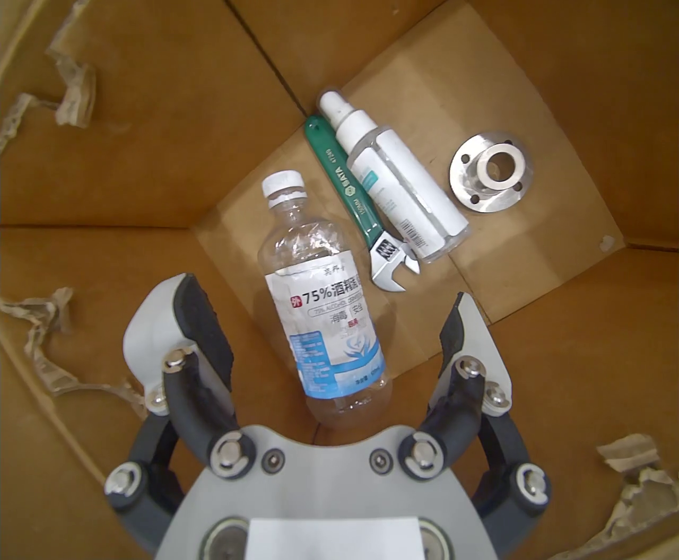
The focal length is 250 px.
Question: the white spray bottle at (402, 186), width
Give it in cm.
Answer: 3.8 cm

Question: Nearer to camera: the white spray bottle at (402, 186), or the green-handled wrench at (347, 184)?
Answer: the white spray bottle

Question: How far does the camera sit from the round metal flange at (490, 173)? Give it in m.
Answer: 0.182 m

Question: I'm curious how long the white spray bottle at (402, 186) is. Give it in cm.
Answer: 14.4 cm

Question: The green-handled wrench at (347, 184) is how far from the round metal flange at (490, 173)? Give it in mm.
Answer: 106 mm

